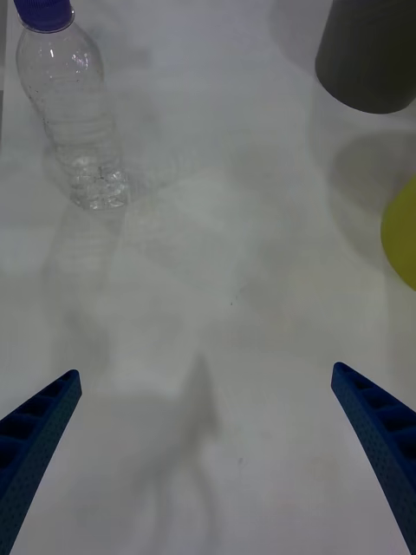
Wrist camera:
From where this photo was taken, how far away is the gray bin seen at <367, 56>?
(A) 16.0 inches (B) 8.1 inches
A
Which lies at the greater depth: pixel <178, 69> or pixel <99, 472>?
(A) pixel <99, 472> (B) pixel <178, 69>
B
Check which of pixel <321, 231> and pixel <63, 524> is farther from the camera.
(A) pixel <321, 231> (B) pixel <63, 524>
A
